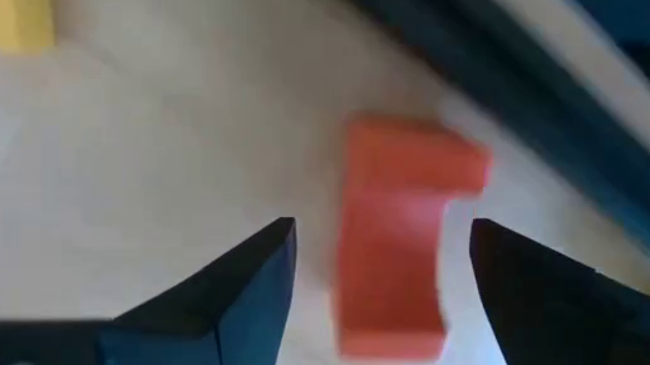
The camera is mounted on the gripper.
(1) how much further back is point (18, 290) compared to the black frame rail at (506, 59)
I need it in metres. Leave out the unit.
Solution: 0.027
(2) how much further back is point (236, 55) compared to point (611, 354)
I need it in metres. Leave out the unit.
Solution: 0.045
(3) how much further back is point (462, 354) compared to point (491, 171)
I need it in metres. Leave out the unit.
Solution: 0.027
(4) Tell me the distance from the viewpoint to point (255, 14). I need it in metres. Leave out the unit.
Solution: 0.097
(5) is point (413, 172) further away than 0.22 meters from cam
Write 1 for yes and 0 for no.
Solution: 0
